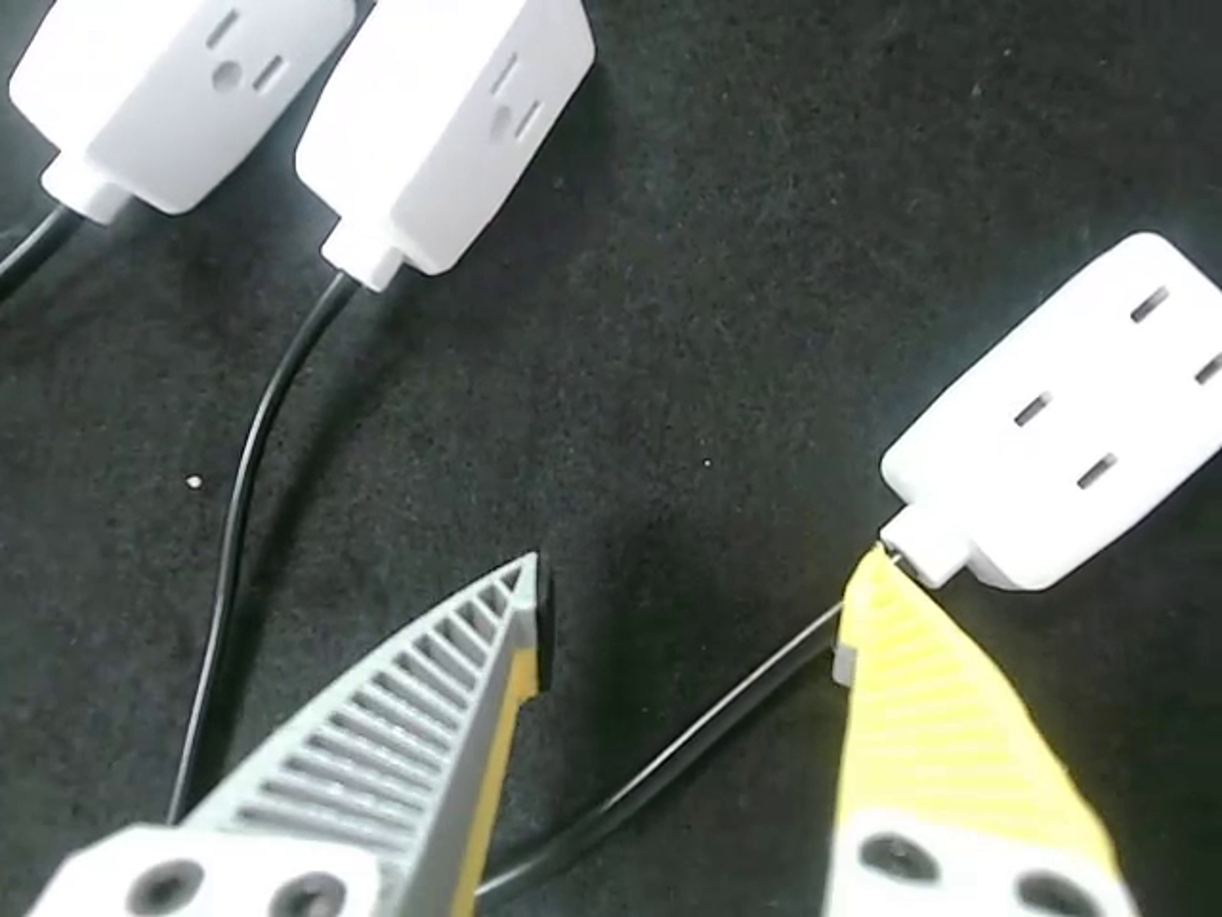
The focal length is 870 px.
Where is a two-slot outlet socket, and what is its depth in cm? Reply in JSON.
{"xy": [1060, 449], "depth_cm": 12.3}
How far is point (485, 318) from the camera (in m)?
0.149
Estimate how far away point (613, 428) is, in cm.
14.6
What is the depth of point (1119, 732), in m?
0.136
